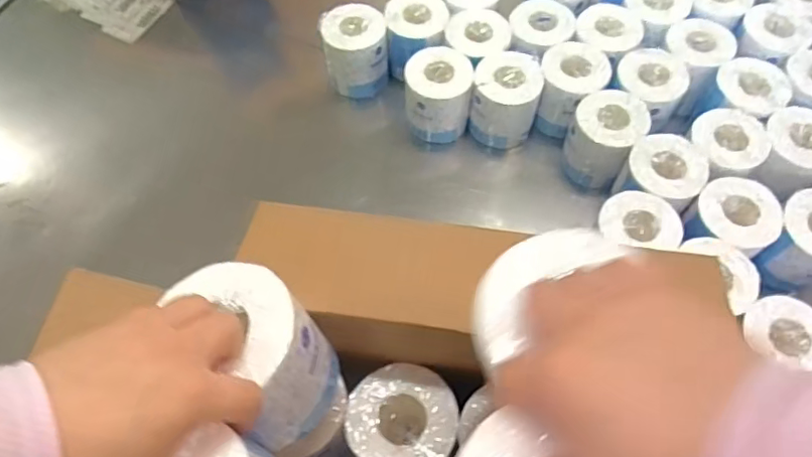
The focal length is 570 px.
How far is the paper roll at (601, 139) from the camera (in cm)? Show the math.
Edge pixels: (632, 94), (570, 180)
True size ~ 15.5 cm
Size in the image = sqrt((632 - 570)**2 + (180 - 94)**2) = 106 px
Depth = focal length * true size / size in the image = 570 * 15.5 / 106 = 83.3 cm
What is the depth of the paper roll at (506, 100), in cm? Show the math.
Edge pixels: (506, 51), (506, 149)
True size ~ 15.0 cm
Size in the image = 149 - 51 = 98 px
Depth = focal length * true size / size in the image = 570 * 15.0 / 98 = 87.2 cm
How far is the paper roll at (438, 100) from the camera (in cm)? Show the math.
Edge pixels: (438, 46), (438, 143)
True size ~ 14.9 cm
Size in the image = 143 - 46 = 97 px
Depth = focal length * true size / size in the image = 570 * 14.9 / 97 = 87.6 cm
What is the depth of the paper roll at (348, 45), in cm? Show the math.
Edge pixels: (353, 3), (353, 98)
True size ~ 15.3 cm
Size in the image = 98 - 3 = 95 px
Depth = focal length * true size / size in the image = 570 * 15.3 / 95 = 91.8 cm
